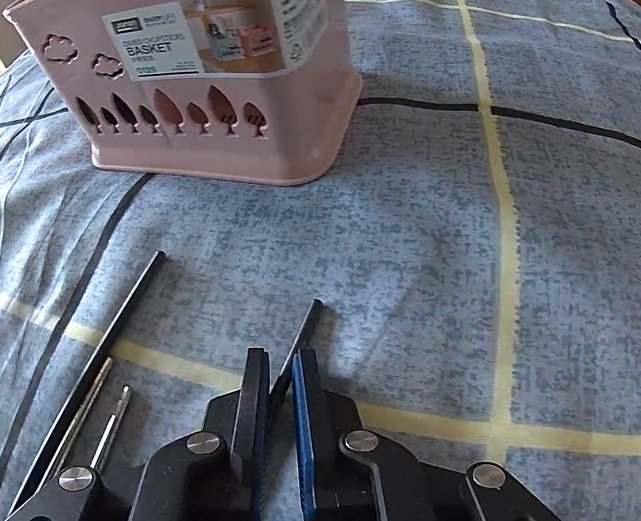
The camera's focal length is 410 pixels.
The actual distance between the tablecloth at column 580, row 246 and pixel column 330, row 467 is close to twelve centimetres.
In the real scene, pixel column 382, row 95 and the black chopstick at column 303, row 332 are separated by fourteen centimetres, point to point.
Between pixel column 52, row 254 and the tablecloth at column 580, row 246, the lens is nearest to the tablecloth at column 580, row 246.
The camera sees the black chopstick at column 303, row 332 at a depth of thirteen centimetres.
